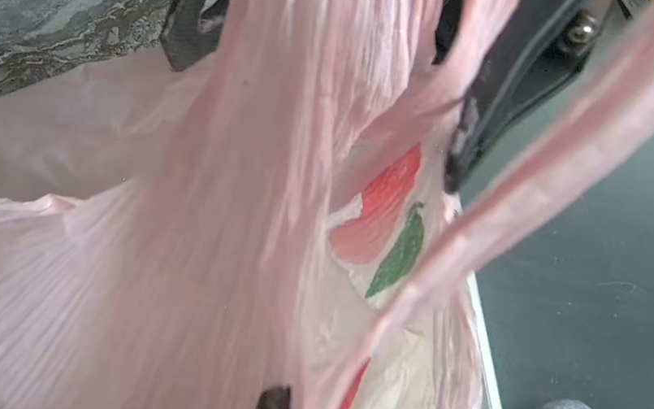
Any idea how far the surface at (586, 305) is from the surface at (132, 11) in cm?
42.0 cm
Distance of the surface at (493, 407) from the lens in cm?
39.4 cm
Please tell me the depth of the surface at (525, 325) as seen from the camera. Answer in cm.
43.2 cm
the depth at the surface at (586, 305) in cm?
46.7 cm
Report the depth value at the surface at (132, 11). Answer in cm.
39.3 cm
Tell me how far it is between the surface at (525, 325) and the surface at (493, 407). Answer in cm.
6.8 cm
